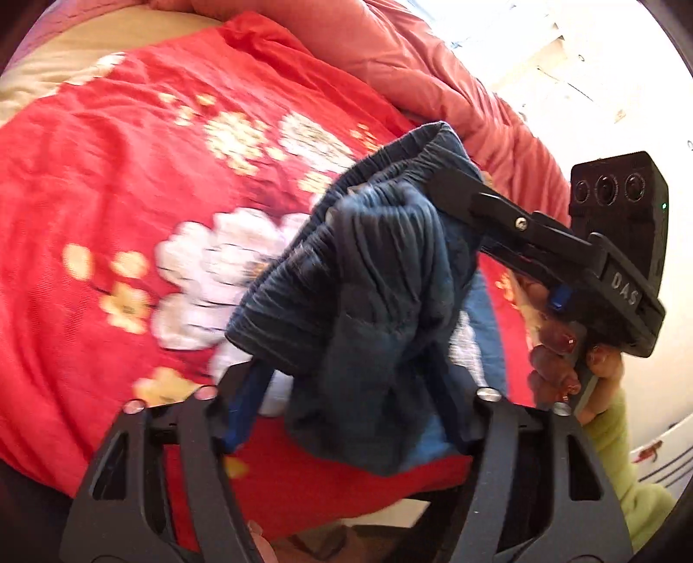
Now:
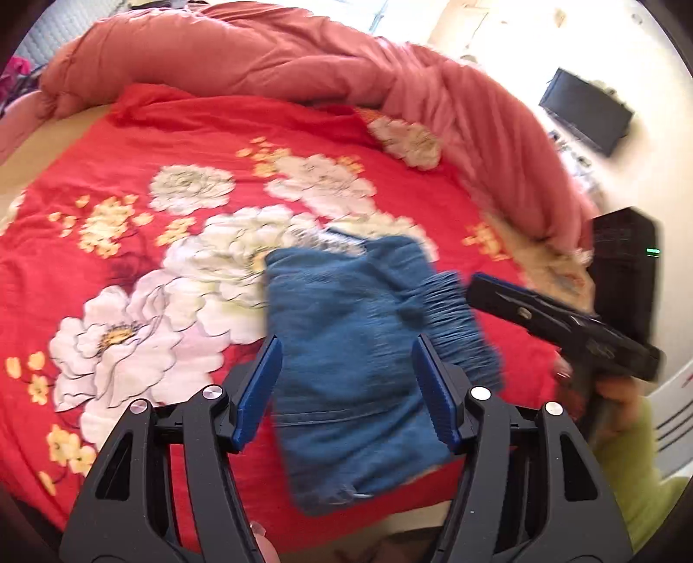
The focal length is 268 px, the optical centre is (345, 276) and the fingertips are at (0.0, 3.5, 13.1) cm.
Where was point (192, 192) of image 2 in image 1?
[321, 151]
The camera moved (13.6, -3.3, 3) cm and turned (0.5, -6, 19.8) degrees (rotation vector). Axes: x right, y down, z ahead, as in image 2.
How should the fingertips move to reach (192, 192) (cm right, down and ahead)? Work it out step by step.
Same point in image 1: (321, 151)
Lens distortion: too large to triangulate
Estimated depth ≈ 27.0 cm
Right of the camera ≈ -18.2 cm
Down from the camera ≈ -10.1 cm
Offset = (right, down, depth) − fingertips = (-18.2, -10.1, 27.0) − (0.0, 3.5, 13.1) = (-18.2, -13.6, 13.9) cm
Between the fingers? no
